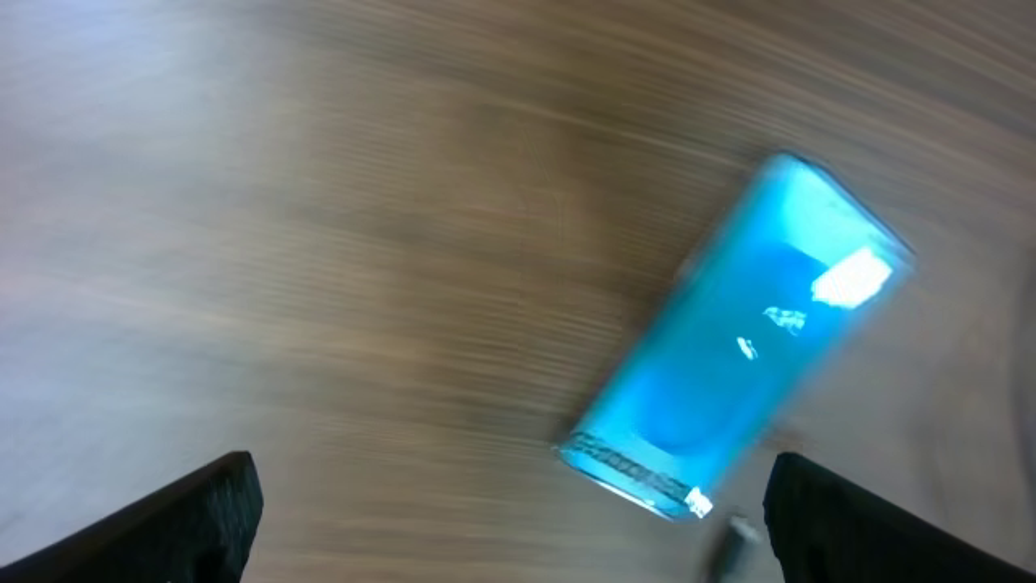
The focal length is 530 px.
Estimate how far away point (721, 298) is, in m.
0.201
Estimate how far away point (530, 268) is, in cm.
18.8
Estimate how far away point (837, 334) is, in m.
0.217
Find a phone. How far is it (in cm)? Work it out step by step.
Position in the image: (803, 259)
Opposite edges: (630, 499), (852, 196)
Apparent span = sqrt((852 - 630)**2 + (499 - 196)**2) = 376 px
True span ~ 15.2 cm
Depth = focal length * true span / apparent span = 530 * 15.2 / 376 = 21.4 cm
